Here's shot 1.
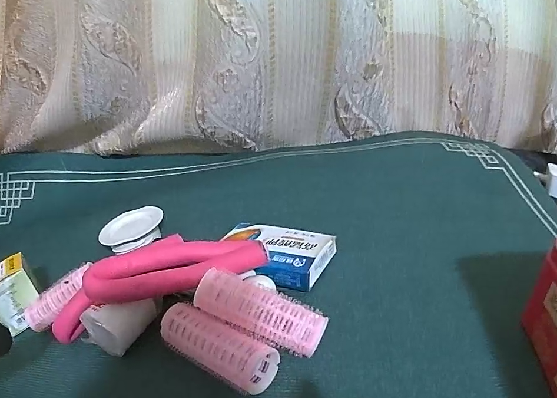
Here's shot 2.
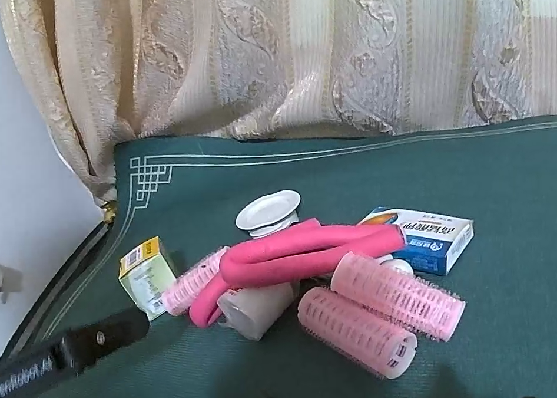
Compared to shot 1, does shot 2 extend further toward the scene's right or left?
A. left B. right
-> A.
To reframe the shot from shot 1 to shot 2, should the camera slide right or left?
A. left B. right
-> A.
